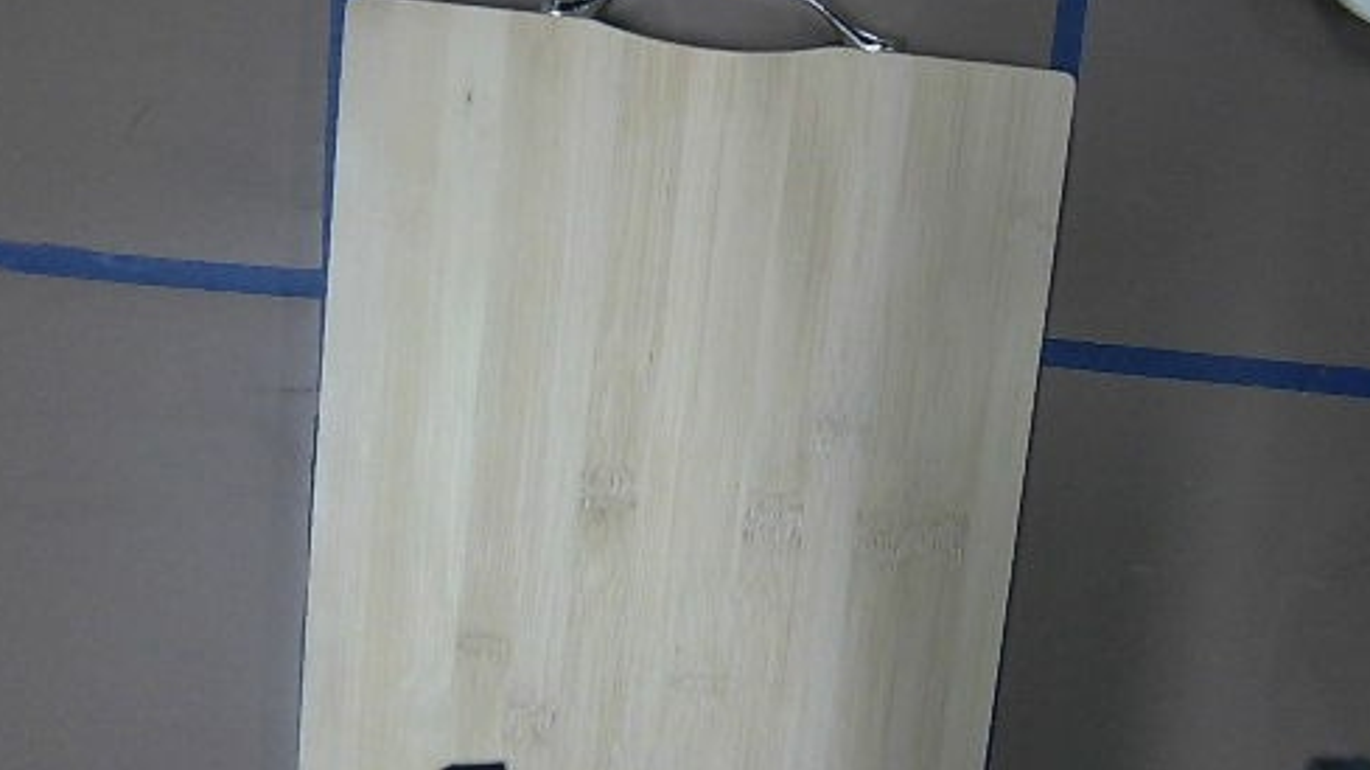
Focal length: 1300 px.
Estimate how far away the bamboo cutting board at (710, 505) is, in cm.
45.3
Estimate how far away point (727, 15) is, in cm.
43.8
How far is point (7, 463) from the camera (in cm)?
46.6
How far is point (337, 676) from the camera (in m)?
0.462
